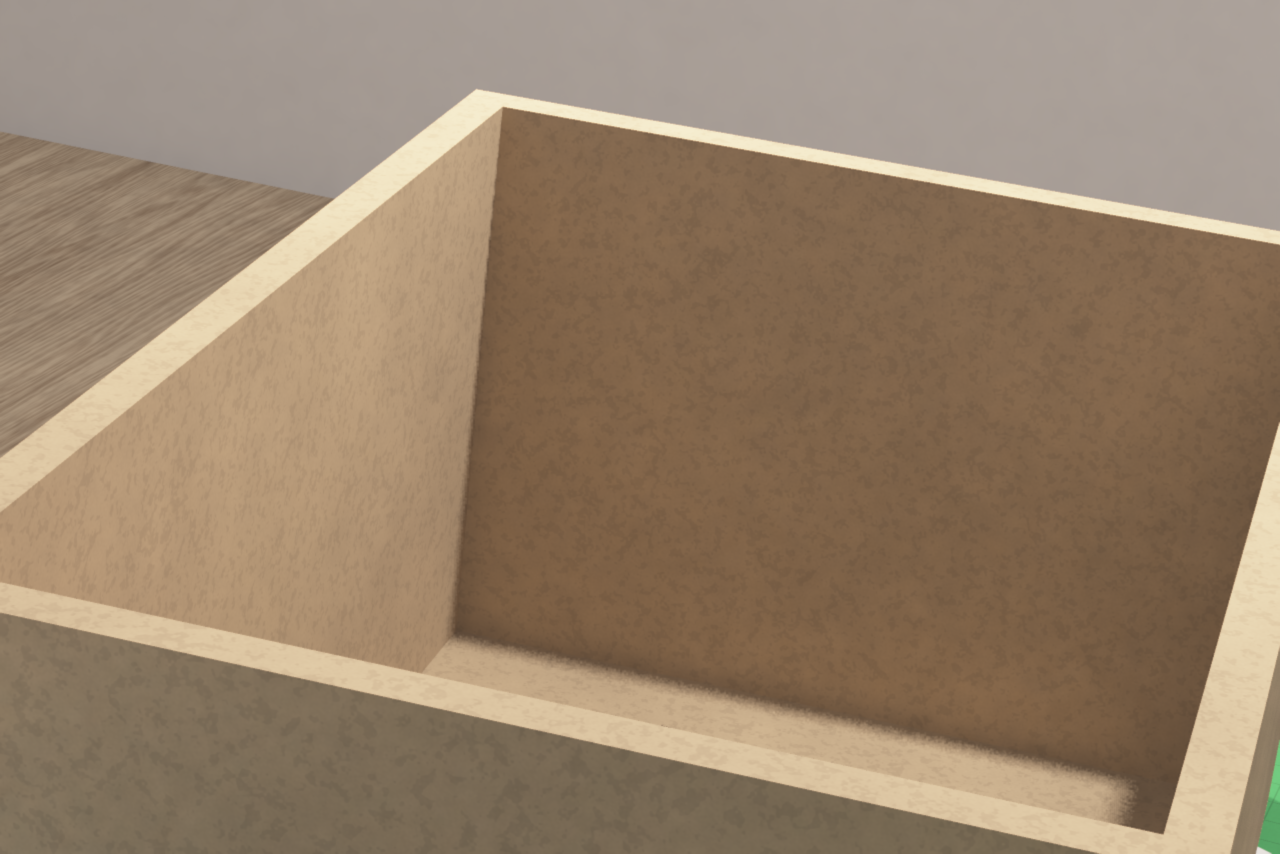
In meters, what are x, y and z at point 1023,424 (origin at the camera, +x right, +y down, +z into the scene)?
(0.109, -0.001, 0.944)

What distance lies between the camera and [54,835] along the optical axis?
2.071 ft

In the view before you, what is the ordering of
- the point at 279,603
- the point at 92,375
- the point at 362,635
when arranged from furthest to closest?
the point at 92,375
the point at 362,635
the point at 279,603

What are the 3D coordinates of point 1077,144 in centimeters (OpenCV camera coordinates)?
(51.5, -33.2, 391.0)

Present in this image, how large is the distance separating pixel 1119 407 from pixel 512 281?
0.18 meters

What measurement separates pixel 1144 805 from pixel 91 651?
1.394 feet

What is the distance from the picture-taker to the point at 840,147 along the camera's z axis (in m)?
4.00

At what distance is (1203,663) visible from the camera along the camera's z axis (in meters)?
0.95

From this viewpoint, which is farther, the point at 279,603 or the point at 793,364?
the point at 793,364

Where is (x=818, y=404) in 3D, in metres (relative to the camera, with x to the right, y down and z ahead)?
(0.052, -0.006, 0.959)

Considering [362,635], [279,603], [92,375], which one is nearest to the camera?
[279,603]

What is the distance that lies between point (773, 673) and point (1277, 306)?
0.622 feet

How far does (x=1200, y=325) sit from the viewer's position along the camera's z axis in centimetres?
92.1

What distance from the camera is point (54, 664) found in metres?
0.62

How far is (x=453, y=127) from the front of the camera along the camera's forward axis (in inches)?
36.64

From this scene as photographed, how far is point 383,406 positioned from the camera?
89.8cm

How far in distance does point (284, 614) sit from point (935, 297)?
214 millimetres

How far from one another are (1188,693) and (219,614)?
0.31 metres

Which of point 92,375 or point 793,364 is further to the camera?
point 92,375

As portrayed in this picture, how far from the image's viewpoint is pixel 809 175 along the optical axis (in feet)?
3.07

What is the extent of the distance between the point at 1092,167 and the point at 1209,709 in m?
3.33

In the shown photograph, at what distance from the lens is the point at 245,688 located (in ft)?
2.00
